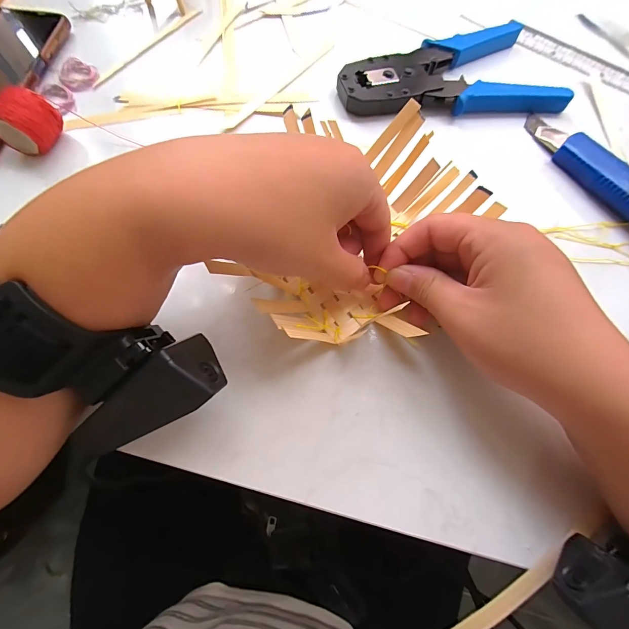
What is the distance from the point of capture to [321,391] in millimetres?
198

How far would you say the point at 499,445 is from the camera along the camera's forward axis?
19.6 cm

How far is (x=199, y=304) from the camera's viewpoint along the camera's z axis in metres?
0.209

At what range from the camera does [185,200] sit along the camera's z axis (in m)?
0.113

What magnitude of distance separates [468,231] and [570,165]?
0.177m

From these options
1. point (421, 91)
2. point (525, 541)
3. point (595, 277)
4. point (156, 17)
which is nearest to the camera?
point (525, 541)

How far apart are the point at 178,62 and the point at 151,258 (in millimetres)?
268

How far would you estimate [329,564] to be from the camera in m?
0.422

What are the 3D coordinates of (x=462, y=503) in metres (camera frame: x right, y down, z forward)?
(0.081, 0.103, 0.180)

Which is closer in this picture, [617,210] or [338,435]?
[338,435]

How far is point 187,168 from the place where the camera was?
11.7 centimetres

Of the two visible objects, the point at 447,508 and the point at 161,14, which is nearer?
the point at 447,508

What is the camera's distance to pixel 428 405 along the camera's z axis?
0.644ft

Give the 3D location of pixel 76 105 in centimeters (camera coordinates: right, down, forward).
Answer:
(-19.2, -16.9, 26.6)

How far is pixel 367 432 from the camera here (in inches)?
7.49

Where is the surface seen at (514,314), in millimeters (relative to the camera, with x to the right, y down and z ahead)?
(87, 0, 143)

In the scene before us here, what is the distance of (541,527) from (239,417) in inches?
6.93

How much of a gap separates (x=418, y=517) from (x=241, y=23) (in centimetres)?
42.4

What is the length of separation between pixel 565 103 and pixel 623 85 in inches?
3.02

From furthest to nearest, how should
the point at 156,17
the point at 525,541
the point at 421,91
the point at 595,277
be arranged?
the point at 156,17 → the point at 421,91 → the point at 595,277 → the point at 525,541

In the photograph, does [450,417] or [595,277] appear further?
[595,277]

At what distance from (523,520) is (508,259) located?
144 millimetres

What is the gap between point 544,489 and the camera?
18.6cm
